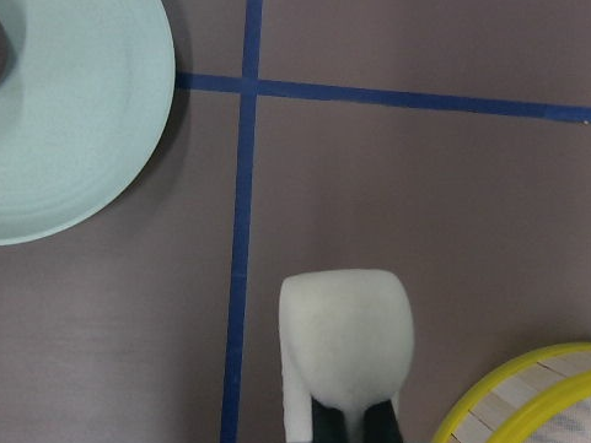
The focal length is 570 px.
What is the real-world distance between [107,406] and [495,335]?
0.245 metres

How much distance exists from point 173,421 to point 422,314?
0.166m

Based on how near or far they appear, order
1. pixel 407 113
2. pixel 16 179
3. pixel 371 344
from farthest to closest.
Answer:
pixel 407 113 → pixel 16 179 → pixel 371 344

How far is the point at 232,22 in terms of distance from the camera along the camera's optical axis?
1.147 feet

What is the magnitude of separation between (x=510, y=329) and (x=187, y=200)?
221mm

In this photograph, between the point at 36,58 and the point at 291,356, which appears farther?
the point at 36,58

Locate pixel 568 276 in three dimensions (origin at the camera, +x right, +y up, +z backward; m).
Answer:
(0.179, -0.036, -0.369)

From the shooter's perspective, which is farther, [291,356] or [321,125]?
[321,125]

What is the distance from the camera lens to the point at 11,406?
337mm

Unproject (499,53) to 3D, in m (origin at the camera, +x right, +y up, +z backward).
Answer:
(0.133, 0.110, -0.366)

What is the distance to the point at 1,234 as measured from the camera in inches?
12.55

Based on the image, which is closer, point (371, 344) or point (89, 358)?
point (371, 344)

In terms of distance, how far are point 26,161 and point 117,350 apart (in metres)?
0.124

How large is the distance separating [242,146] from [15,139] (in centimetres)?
13.2

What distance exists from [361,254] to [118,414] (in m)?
0.175

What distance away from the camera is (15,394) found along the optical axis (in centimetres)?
33.7

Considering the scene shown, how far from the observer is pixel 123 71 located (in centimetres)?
33.9

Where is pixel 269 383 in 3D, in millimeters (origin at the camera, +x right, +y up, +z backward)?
(-16, -100, -351)

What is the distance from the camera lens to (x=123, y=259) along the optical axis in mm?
343

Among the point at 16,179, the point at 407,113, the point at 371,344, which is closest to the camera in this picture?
the point at 371,344

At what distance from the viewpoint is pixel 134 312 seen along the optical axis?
344 mm

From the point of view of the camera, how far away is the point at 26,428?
338 millimetres

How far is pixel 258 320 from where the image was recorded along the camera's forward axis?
1.151ft
